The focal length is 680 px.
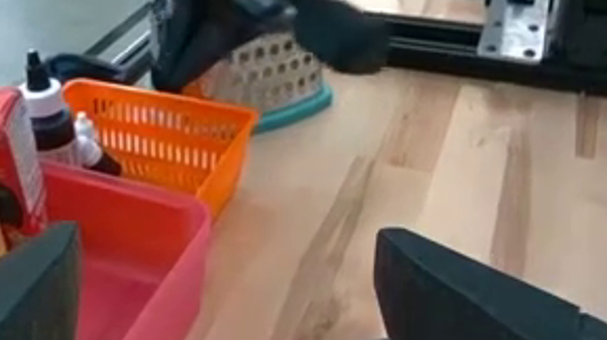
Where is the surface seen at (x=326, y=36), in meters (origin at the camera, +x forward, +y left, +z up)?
(0.347, -0.010, 0.067)

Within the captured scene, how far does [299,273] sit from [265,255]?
0.026 metres

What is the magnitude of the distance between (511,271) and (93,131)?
0.284 metres

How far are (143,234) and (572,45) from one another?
0.396 meters

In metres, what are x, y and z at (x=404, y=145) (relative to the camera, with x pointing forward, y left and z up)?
(0.537, -0.072, 0.019)

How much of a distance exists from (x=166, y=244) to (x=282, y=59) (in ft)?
0.678

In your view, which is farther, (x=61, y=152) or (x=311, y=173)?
(x=311, y=173)

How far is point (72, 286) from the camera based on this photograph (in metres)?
0.096

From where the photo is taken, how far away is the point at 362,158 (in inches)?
20.57

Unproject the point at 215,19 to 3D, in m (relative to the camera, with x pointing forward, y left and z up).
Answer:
(0.388, 0.051, 0.087)

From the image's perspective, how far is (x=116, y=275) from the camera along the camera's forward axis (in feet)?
1.328

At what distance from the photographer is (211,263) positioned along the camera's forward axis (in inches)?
16.72

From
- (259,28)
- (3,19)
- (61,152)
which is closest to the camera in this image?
(259,28)

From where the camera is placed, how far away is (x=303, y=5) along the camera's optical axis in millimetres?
355

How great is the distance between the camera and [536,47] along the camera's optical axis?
0.619 m

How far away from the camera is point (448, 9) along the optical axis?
71.8 centimetres

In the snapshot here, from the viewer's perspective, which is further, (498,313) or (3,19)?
(3,19)

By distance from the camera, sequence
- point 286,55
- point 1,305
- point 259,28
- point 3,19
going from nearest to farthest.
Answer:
point 1,305, point 259,28, point 286,55, point 3,19

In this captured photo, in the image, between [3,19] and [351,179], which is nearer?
[351,179]

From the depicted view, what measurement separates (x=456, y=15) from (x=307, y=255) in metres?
0.368

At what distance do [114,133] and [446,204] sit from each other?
24.3 centimetres

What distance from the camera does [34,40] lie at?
101.29 inches

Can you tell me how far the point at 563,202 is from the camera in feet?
1.597
